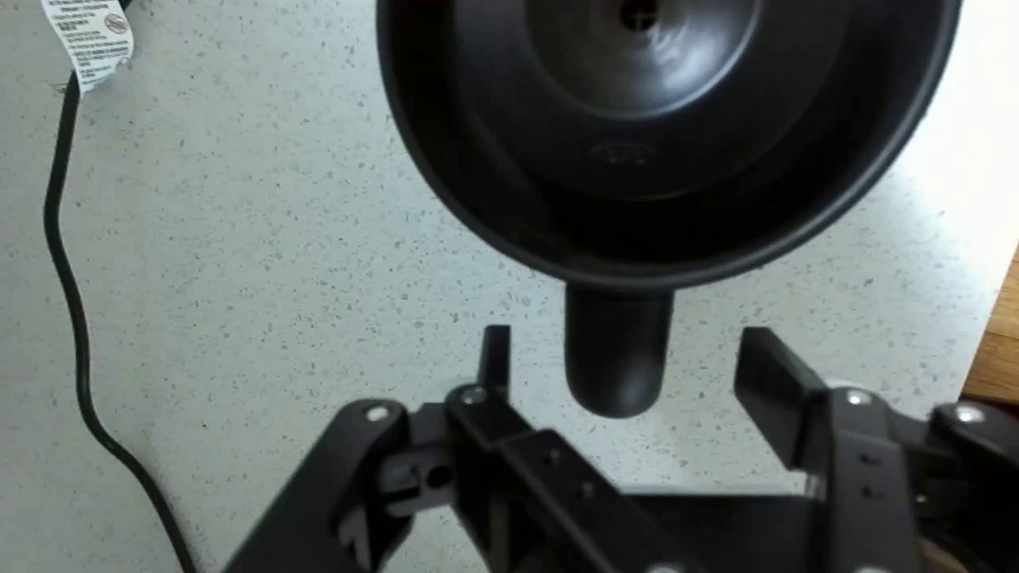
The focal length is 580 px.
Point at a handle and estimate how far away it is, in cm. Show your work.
Location: (620, 357)
Opposite edges: (564, 349), (665, 355)
Size in pixels = sqrt((665 - 564)^2 + (355 - 349)^2) = 101 px
Actual size ≈ 2.8 cm
Distance from the camera = focal length * actual size / size in pixels = 580 * 2.8 / 101 = 16.1 cm
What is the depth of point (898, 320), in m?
0.290
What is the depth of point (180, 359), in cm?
38.5
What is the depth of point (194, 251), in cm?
37.0
